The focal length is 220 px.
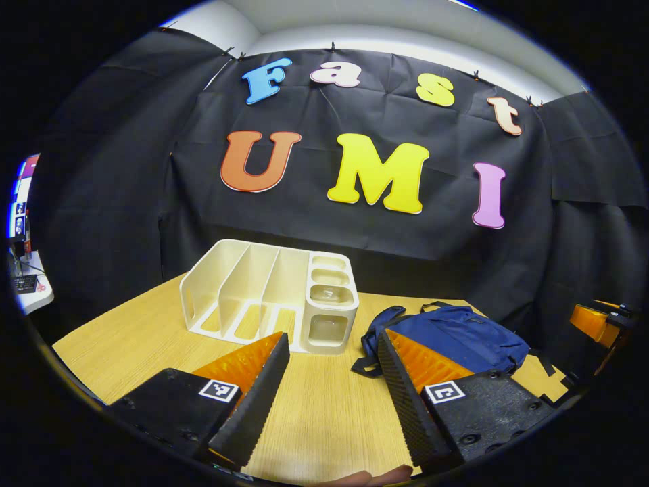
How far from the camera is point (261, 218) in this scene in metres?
0.747

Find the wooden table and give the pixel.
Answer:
[132,344]

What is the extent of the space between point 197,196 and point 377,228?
716 mm

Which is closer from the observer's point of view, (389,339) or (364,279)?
(389,339)

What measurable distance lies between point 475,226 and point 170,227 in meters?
1.245

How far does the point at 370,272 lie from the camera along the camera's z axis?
74.5 centimetres

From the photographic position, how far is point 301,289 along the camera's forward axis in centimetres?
55.7

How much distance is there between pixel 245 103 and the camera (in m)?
0.695

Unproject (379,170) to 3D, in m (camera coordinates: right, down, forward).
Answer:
(0.192, -0.294, 0.701)

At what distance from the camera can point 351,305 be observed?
358 mm

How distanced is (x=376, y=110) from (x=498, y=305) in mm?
1078

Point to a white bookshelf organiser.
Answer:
(270, 294)

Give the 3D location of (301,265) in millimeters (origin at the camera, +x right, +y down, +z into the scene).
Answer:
(-61, 64, 547)

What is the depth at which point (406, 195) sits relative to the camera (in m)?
0.701

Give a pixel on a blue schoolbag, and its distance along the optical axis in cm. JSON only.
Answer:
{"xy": [460, 335], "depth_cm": 37.2}

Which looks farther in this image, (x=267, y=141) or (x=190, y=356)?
(x=267, y=141)

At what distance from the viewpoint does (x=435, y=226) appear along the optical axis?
2.273 ft

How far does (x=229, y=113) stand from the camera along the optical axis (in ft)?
2.285

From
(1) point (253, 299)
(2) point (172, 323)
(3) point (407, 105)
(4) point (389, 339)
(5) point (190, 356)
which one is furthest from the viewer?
(3) point (407, 105)

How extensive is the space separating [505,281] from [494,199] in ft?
1.311
